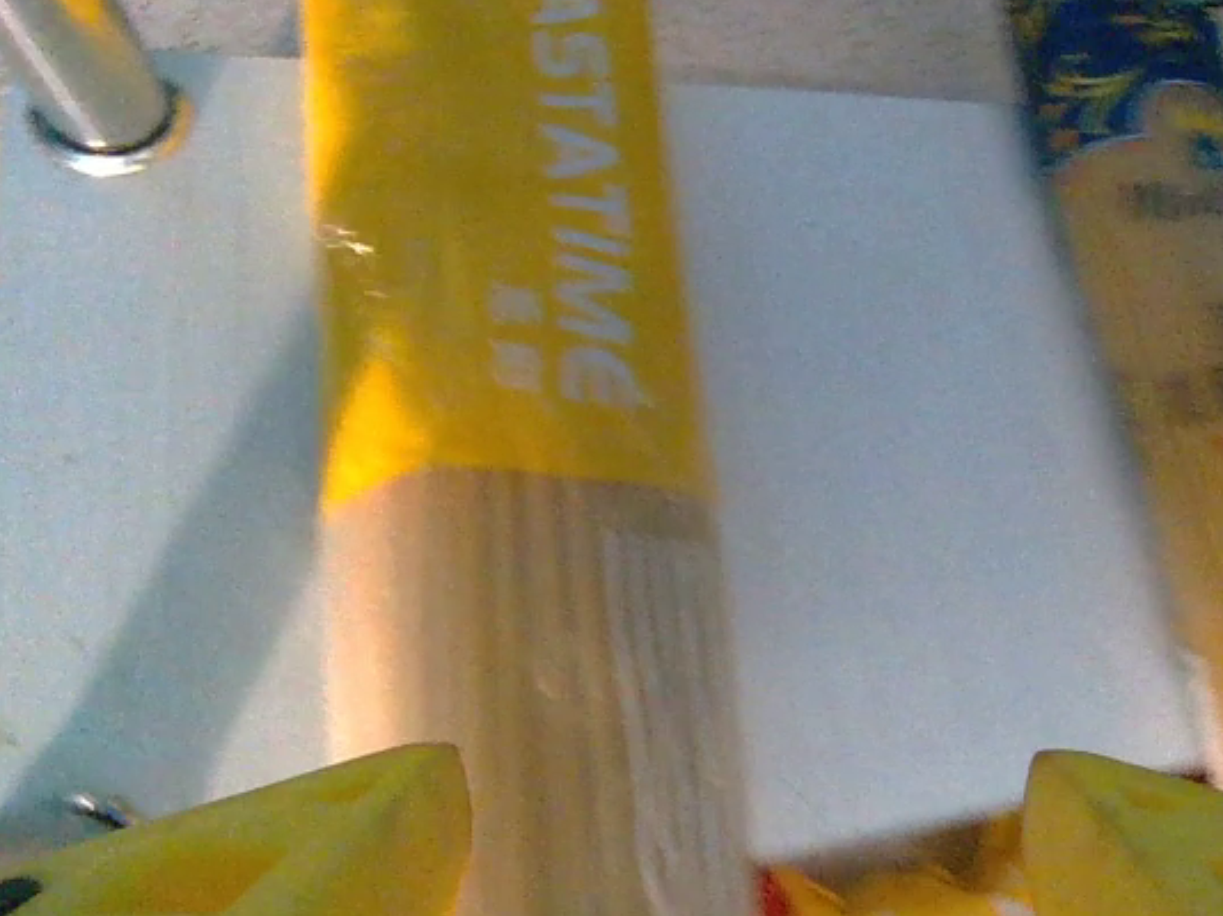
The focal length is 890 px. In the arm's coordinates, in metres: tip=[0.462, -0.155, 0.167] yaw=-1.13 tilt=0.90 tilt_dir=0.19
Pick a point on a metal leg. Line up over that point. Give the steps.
Metal leg: at (79, 49)
Going straight down, the gripper lands at: (637, 811)
Error right in the picture ≈ -0.116 m
Error up in the picture ≈ 0.136 m
Picture right, in the arm's axes = (cos(yaw), sin(yaw)) = (cos(-1.13), sin(-1.13)) = (0.427, -0.904)
Picture up, in the arm's axes = (-sin(yaw), cos(yaw)) = (0.904, 0.427)
Move = error right × picture right + error up × picture up = -0.116 × (0.427, -0.904) + 0.136 × (0.904, 0.427) = (0.073, 0.163) m
New position = tip + move = (0.462, -0.155) + (0.073, 0.163) = (0.535, 0.008) m
Distance to move = √(0.073² + 0.163²) = 0.179 m
Lined up already (within 0.02 m)? 0.179 ≥ 0.02, so no
